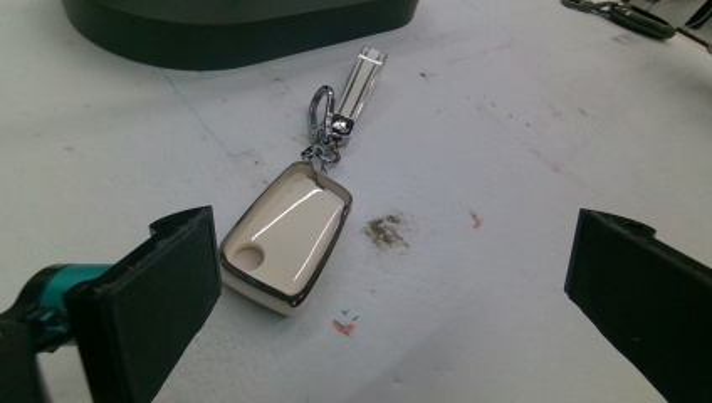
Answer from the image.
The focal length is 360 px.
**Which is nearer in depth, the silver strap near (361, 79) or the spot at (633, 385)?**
The spot at (633, 385)

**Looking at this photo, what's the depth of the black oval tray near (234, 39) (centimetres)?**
About 22.0 centimetres

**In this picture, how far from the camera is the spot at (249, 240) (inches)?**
About 5.9 inches

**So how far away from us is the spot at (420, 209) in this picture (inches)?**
About 7.8 inches

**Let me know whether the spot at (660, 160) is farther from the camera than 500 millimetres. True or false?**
False

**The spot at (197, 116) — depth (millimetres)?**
About 202 millimetres

